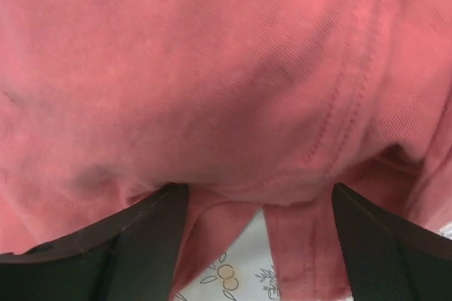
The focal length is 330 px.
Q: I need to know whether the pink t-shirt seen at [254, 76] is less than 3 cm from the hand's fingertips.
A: No.
